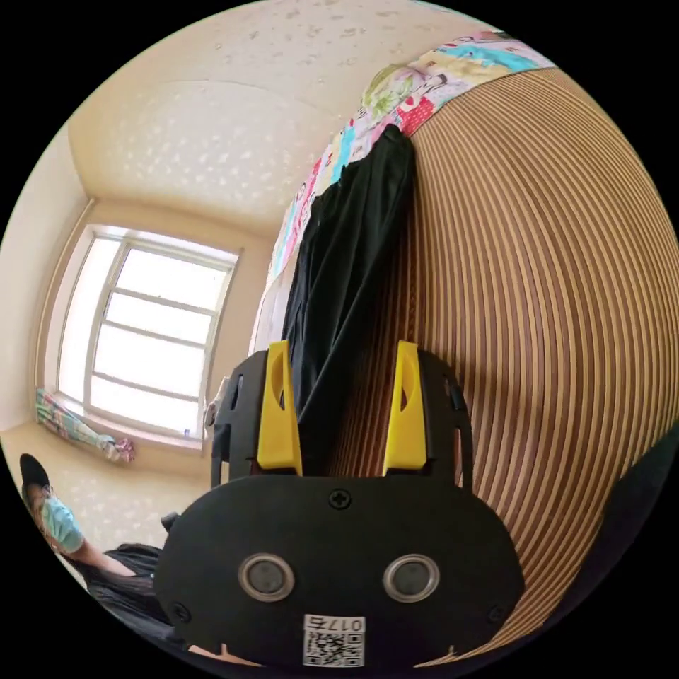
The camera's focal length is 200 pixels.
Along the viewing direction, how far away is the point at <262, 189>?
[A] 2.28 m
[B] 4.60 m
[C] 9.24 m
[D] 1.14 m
D
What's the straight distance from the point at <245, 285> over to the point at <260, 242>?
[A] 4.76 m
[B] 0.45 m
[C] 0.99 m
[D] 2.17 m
B
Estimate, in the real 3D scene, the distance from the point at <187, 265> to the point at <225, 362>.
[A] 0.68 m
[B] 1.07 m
B
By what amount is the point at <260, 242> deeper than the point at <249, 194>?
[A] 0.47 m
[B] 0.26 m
A
